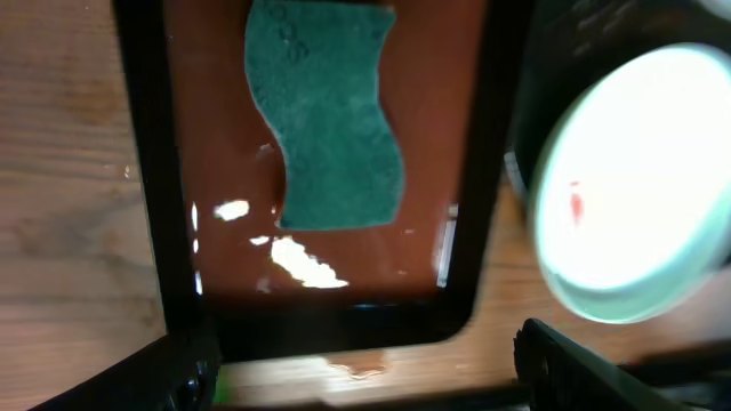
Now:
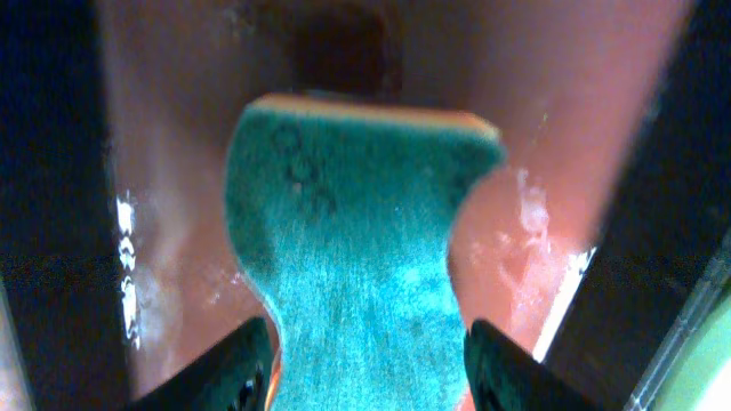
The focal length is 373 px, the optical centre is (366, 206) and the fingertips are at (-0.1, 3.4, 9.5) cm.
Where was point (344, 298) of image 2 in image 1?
[320, 116]
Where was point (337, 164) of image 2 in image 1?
[306, 26]
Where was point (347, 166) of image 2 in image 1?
[311, 26]
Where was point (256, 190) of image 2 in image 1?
[263, 46]
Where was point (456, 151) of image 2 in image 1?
[369, 16]
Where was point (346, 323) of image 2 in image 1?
[324, 134]
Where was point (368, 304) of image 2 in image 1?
[335, 119]
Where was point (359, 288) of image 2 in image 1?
[328, 108]
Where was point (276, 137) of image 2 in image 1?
[272, 11]
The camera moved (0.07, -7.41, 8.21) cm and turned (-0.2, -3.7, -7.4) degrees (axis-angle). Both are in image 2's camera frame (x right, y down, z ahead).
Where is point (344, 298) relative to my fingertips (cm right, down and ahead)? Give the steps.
Match in image 1: (320, 116)
Lens distortion: small
With the camera's turn undone = (320, 116) rotated by (0.2, 3.7, 7.4) degrees = (356, 111)
Disparity in y = 111 − 298 = -187 px
Pixels from centre = 111 − 206 = -95 px
Depth = (focal length × move down − pixels from centre × move ahead) ÷ disparity = (373 × (-7.41) − (-95) × 8.21) ÷ (-187) = (-2763.93 − (-779.95)) ÷ (-187) = -1983.98 ÷ (-187) = 10.6 cm
Right of the camera = (x − centre x) × depth ÷ focal length = (344 − 366) × 10.6 ÷ 373 = -0.6 cm
Down from the camera = (y − centre y) × depth ÷ focal length = (298 − 206) × 10.6 ÷ 373 = 2.6 cm
From the fingertips = (right, down, depth) − fingertips = (-0.6, 2.6, 10.6) − (-0.1, 3.4, 9.5) = (-0.5, -0.8, 1.1) cm
Would closing now pinch that exact spot? maybe
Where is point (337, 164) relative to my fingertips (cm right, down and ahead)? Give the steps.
Match in image 1: (306, 26)
Lens distortion: small
With the camera's turn undone = (306, 26) rotated by (0.2, 3.7, 7.4) degrees = (354, 21)
Disparity in y = 21 − 164 = -143 px
Pixels from centre = 21 − 206 = -185 px
Depth = (focal length × move down − pixels from centre × move ahead) ÷ disparity = (373 × (-7.41) − (-185) × 8.21) ÷ (-143) = (-2763.93 − (-1518.85)) ÷ (-143) = -1245.08 ÷ (-143) = 8.7 cm
Right of the camera = (x − centre x) × depth ÷ focal length = (337 − 366) × 8.7 ÷ 373 = -0.7 cm
Down from the camera = (y − centre y) × depth ÷ focal length = (164 − 206) × 8.7 ÷ 373 = -1.0 cm
From the fingertips = (right, down, depth) − fingertips = (-0.7, -1.0, 8.7) − (-0.1, 3.4, 9.5) = (-0.6, -4.4, -0.8) cm
Would closing now pinch that exact spot? no
